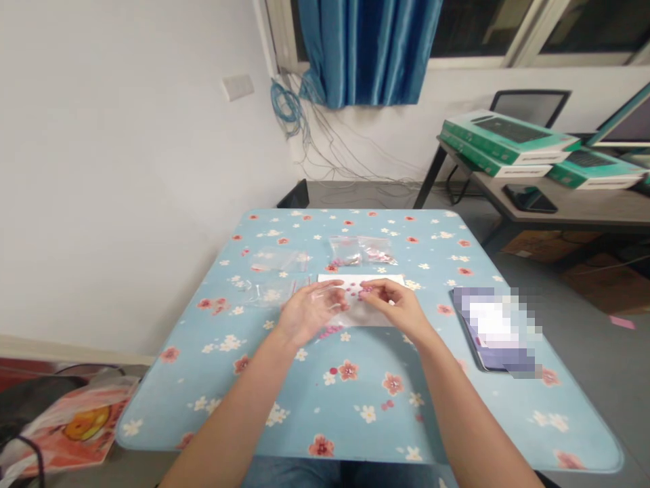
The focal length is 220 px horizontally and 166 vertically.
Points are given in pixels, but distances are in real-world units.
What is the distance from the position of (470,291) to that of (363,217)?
1.089ft

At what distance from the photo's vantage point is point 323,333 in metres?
0.31

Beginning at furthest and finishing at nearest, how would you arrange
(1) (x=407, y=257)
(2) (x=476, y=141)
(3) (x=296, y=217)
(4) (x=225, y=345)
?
(2) (x=476, y=141) > (3) (x=296, y=217) > (1) (x=407, y=257) > (4) (x=225, y=345)

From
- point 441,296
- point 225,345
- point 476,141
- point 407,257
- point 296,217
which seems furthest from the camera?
point 476,141

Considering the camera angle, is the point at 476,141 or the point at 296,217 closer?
the point at 296,217

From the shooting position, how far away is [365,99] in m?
1.47

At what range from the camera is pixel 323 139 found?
1.80 meters

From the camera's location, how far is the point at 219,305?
0.40m

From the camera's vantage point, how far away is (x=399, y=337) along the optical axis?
33.9cm

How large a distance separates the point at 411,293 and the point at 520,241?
133.9cm

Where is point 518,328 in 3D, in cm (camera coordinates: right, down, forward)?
(29.6, 17.2, 32.2)

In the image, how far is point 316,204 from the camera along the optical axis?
6.143 feet

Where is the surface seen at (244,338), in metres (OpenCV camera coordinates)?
(-0.130, 0.204, 0.353)

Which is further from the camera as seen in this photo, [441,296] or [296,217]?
[296,217]

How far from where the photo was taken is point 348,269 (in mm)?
451

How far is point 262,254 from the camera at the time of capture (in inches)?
19.53

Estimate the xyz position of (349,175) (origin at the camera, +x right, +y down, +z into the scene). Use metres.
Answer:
(0.238, -0.883, 2.082)

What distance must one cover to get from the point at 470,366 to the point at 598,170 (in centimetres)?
74.1

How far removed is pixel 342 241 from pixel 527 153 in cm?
61.1

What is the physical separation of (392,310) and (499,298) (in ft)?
0.86

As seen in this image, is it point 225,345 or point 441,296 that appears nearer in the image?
point 225,345

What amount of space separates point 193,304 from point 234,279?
0.295 feet

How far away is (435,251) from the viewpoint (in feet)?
1.58
